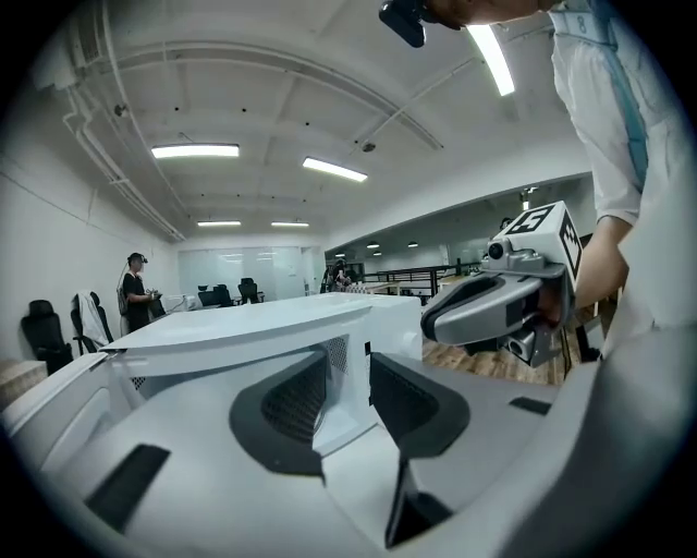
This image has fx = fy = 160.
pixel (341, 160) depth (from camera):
10.8 ft
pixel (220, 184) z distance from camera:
10.6 ft
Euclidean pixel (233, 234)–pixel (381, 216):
15.7 ft
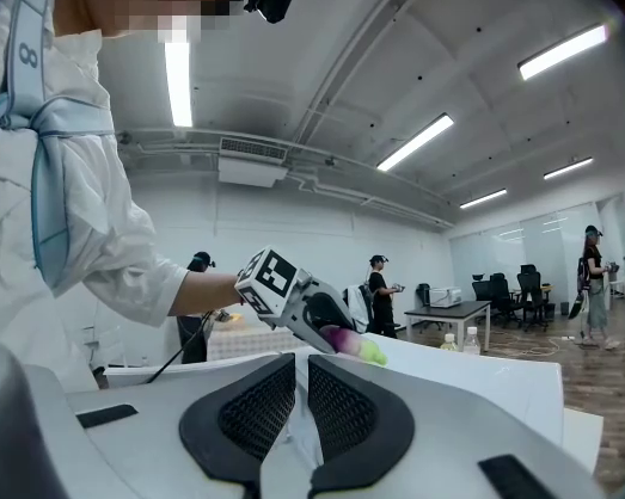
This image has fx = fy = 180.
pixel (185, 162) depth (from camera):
7.6 ft
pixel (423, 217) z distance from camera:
14.4 ft
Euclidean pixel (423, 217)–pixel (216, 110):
16.1 ft
